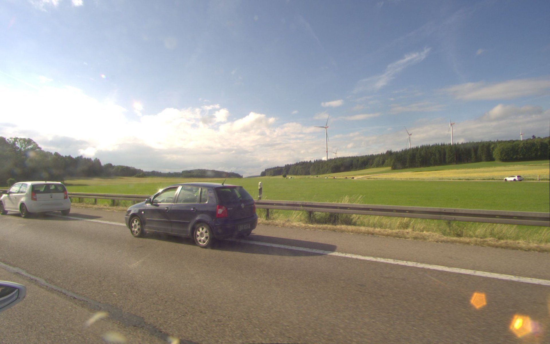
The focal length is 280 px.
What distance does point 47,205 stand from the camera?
38.6 ft

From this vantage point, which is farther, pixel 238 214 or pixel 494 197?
pixel 494 197

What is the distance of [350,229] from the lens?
820 cm

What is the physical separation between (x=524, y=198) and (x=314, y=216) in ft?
139

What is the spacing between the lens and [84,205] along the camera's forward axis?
1625 cm

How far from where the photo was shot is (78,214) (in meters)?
12.7

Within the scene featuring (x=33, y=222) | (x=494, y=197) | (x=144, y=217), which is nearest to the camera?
(x=144, y=217)

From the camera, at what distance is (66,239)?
7.22 meters

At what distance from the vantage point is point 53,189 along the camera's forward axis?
1229 centimetres

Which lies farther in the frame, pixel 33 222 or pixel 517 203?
pixel 517 203

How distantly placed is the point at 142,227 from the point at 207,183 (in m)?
2.15

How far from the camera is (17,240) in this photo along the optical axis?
7.07 metres

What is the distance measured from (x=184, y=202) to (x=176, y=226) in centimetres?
57

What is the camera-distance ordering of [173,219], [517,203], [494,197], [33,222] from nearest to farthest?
1. [173,219]
2. [33,222]
3. [517,203]
4. [494,197]

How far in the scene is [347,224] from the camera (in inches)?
372

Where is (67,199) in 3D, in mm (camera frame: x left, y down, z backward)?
(9131, 930, -12365)

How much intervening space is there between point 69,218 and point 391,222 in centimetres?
1327

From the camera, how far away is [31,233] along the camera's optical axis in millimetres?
8150

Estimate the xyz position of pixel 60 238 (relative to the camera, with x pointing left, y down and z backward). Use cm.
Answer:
(557, 154, -730)

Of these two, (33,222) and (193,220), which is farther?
(33,222)

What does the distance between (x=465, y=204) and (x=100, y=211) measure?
3566 cm

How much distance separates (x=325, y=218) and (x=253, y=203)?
11.3ft

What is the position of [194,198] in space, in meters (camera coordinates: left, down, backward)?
(2.44, 0.62, -8.45)
